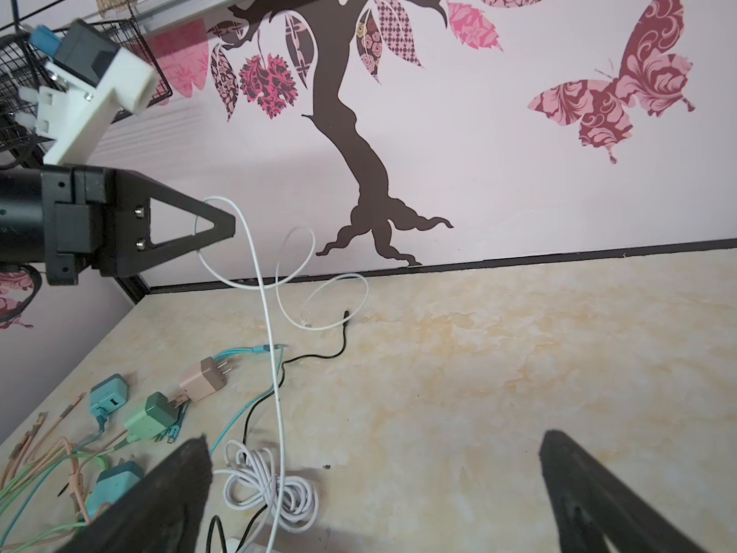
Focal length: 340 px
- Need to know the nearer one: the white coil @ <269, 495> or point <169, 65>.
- The white coil @ <269, 495>
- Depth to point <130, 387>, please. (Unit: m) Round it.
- 0.55 metres
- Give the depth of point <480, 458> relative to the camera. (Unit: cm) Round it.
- 34 centimetres
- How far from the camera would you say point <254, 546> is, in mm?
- 307 millimetres
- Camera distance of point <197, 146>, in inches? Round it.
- 22 inches
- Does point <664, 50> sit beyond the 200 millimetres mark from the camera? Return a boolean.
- True
